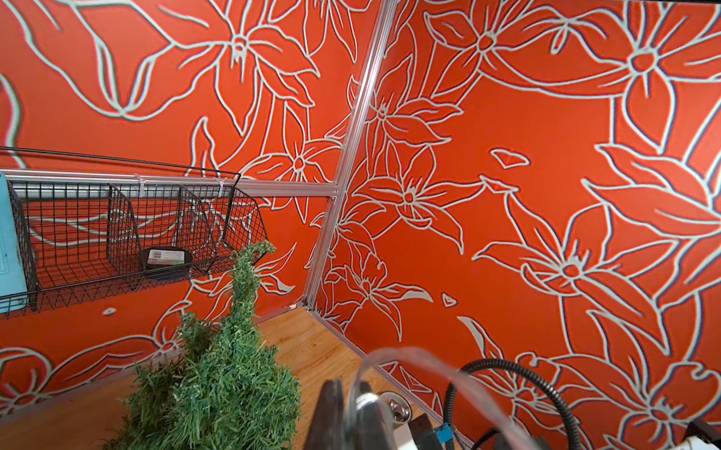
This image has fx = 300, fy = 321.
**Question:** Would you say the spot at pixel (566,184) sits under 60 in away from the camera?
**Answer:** Yep.

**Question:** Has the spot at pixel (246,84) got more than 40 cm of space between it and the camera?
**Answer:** Yep.

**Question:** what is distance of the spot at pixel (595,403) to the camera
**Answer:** Approximately 64.2 cm.

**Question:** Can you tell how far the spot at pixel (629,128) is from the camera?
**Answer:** Approximately 58.1 cm.

